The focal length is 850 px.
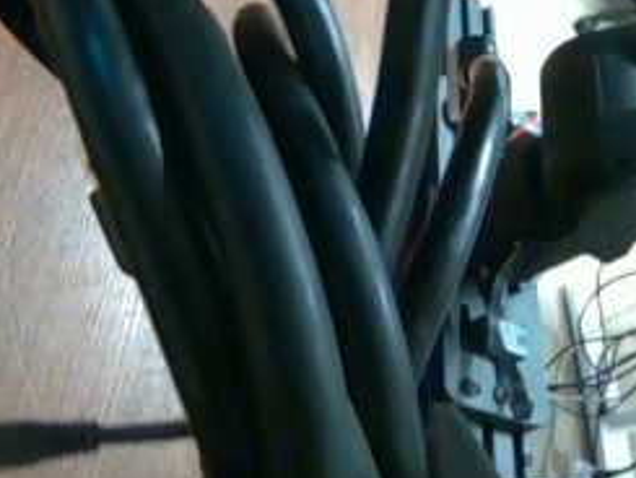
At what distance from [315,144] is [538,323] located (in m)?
0.397

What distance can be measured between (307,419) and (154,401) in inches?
11.73

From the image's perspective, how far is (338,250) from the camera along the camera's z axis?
0.240 feet

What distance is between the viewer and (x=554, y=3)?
2.384 metres

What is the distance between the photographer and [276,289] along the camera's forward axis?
0.065 metres

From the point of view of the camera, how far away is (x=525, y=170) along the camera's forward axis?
0.401 m

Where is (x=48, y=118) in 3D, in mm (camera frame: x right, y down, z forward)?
(-117, -53, 371)

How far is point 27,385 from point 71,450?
29 mm

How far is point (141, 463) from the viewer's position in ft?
1.106

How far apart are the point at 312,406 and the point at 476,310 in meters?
0.375

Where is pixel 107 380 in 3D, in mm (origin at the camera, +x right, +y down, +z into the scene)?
(-81, 54, 342)

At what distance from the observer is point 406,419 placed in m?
0.073

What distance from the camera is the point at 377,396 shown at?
0.072 meters

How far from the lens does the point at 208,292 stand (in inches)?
2.68

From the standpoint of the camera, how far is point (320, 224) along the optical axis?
74 mm

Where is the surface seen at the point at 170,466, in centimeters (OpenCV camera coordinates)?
(-5.7, 8.7, 34.3)
